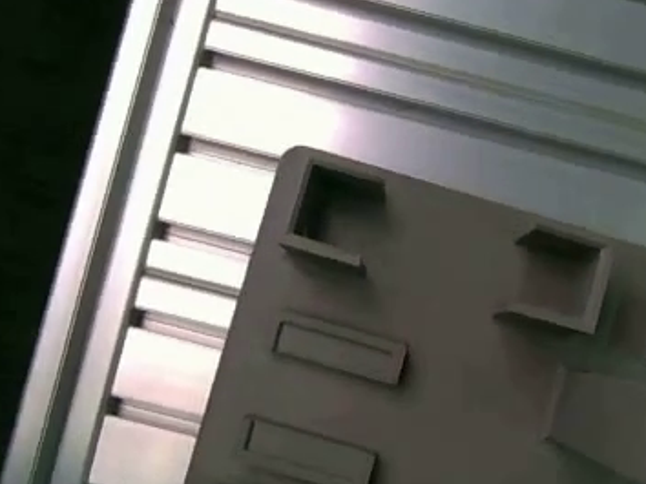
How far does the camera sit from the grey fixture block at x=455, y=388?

Roughly 30.4 centimeters.

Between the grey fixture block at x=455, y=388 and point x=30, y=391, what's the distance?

18.5 centimeters

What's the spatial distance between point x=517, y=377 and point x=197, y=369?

It's about 13.9 centimeters.

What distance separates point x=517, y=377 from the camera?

Approximately 30.2 centimeters.

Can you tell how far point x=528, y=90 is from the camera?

That's 32.3 centimeters.

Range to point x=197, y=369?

It's roughly 31.8 centimeters from the lens.

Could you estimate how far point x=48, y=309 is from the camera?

Depth: 32.4 centimeters.

